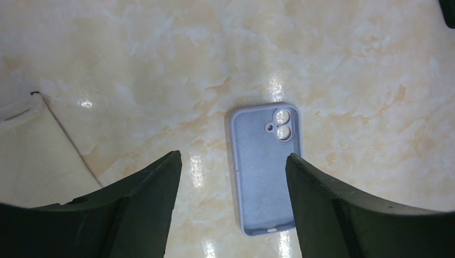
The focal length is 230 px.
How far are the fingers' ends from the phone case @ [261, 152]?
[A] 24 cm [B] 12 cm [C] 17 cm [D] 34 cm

B

